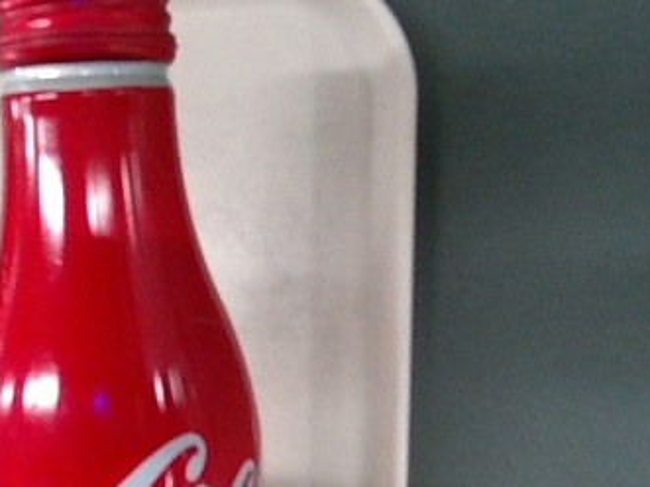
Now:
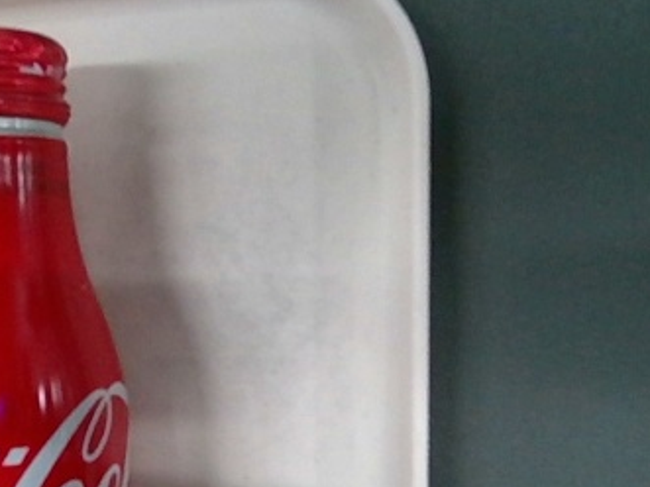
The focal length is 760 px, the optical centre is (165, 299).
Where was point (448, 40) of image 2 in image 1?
[441, 49]
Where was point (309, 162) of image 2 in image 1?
[307, 159]
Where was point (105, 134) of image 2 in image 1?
hidden
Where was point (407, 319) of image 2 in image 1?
[394, 310]
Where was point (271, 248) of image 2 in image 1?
[269, 240]
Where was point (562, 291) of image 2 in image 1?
[541, 289]
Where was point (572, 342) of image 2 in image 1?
[549, 338]
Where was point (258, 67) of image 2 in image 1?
[262, 69]
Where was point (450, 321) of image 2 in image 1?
[435, 314]
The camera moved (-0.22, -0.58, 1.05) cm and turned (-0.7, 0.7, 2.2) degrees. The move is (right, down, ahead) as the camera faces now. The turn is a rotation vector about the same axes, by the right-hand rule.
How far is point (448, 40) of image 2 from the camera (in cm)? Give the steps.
Match in image 1: (441, 49)
Lens distortion: small
Corrected for the turn = (441, 49) rotated by (0.7, -0.7, -2.2) degrees = (422, 30)
Parallax in x = 422 − 448 = -26 px
Pixels from centre = 422 − 165 = 257 px
Depth = (focal length × move right − pixels from centre × move ahead) ÷ parallax = (760 × (-0.22) − 257 × 1.05) ÷ (-26) = (-167.2 − 269.85) ÷ (-26) = -437.05 ÷ (-26) = 16.8 cm
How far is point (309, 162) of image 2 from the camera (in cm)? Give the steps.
Match in image 1: (307, 159)
Lens distortion: small
Corrected for the turn = (307, 159) rotated by (0.7, -0.7, -2.2) degrees = (292, 145)
Parallax in x = 292 − 309 = -17 px
Pixels from centre = 292 − 165 = 127 px
Depth = (focal length × move right − pixels from centre × move ahead) ÷ parallax = (760 × (-0.22) − 127 × 1.05) ÷ (-17) = (-167.2 − 133.35) ÷ (-17) = -300.55 ÷ (-17) = 17.7 cm
